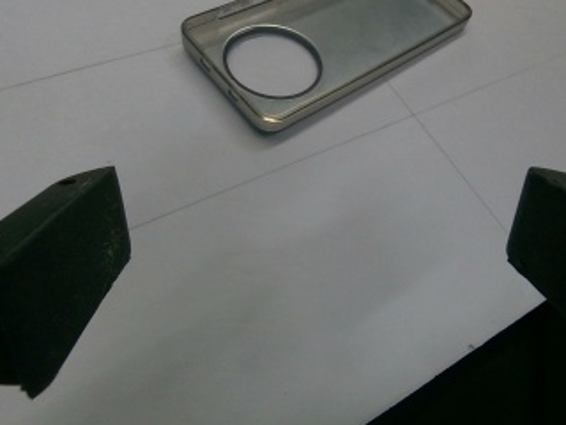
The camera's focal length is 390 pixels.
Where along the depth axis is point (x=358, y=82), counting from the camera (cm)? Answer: About 20.5 cm from the camera.
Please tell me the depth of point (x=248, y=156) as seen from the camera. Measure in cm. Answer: I'd estimate 18.1 cm.
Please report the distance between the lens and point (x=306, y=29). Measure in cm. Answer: Close to 22.2 cm.
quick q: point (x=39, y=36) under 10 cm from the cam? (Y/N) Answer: N.
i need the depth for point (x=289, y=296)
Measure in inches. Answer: Around 6.0 in.
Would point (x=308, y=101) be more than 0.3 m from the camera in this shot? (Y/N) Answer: N.
